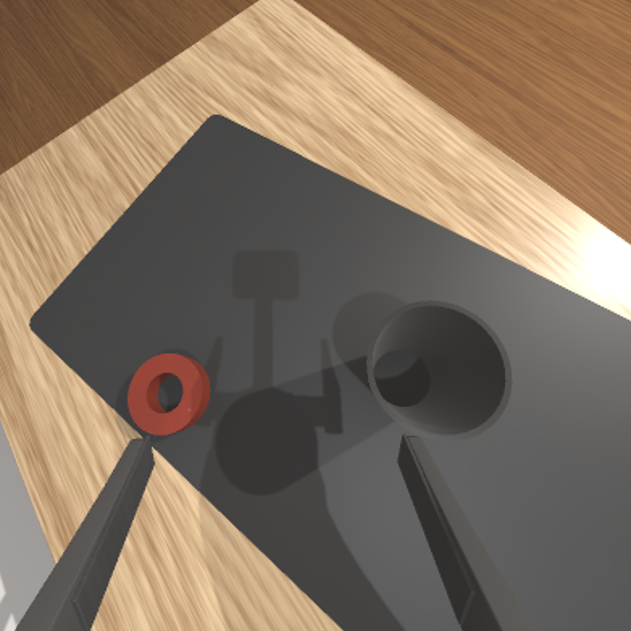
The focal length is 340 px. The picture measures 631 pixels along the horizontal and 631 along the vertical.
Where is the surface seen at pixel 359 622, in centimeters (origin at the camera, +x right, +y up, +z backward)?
(2.7, -20.4, -25.3)

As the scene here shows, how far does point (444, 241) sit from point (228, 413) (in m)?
0.243

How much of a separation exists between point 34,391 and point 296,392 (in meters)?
0.244

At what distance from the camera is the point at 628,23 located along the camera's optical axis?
1.300 metres

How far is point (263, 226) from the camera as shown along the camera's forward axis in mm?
323

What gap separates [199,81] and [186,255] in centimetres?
23.1

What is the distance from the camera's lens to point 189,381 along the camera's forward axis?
27.4 centimetres

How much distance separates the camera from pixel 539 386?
0.923 ft

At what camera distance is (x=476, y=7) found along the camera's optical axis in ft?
4.473

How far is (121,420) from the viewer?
28.8cm

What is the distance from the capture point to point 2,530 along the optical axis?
17.45 inches

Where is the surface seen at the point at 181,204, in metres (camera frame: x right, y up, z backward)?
(-0.143, 0.120, -0.334)

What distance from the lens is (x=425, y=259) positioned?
12.14 inches
